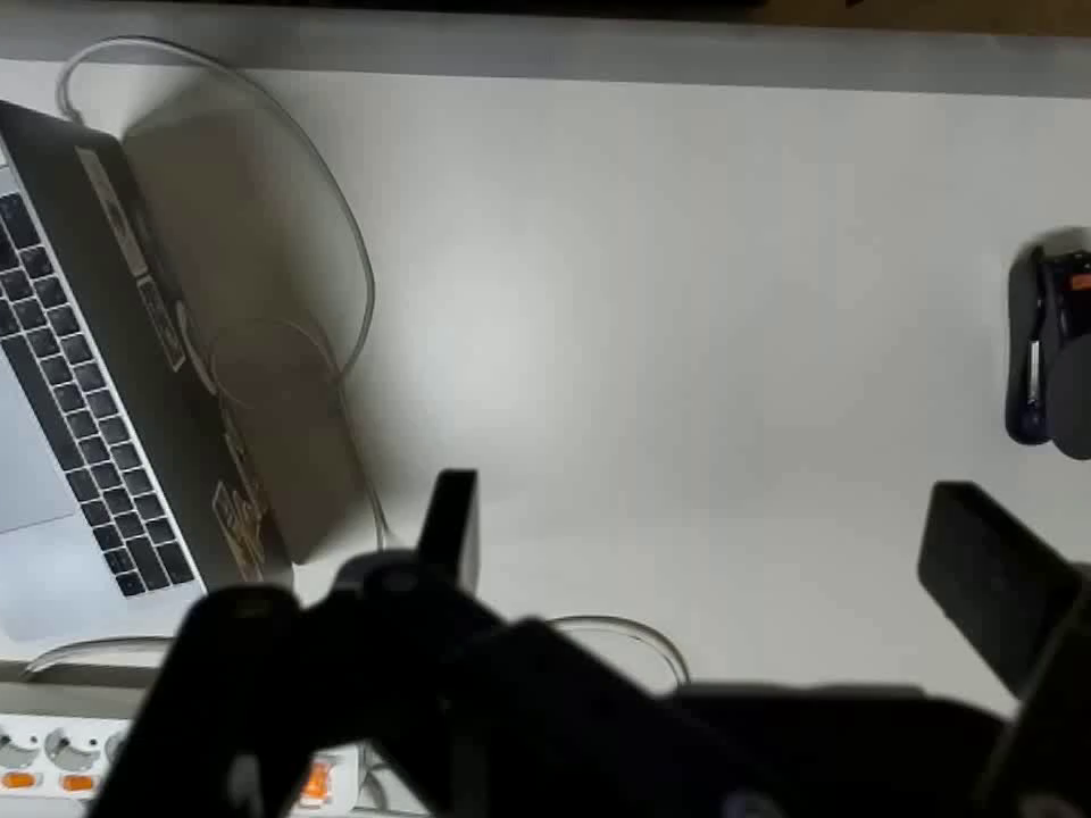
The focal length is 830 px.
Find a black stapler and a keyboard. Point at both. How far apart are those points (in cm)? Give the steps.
Black stapler: at (1063, 353), depth ≈ 49.9 cm
Keyboard: at (68, 399), depth ≈ 54.4 cm
Difference in the image plane ≈ 62.2 cm
Depth difference = 54.4 − 49.9 = 4.5 cm
Distance = √(difference in the image plane² + depth difference²) = √(62.2² + 4.5²) = 62.4 cm
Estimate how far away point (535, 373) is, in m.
0.56
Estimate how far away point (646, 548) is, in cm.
59.7
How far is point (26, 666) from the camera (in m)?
0.62
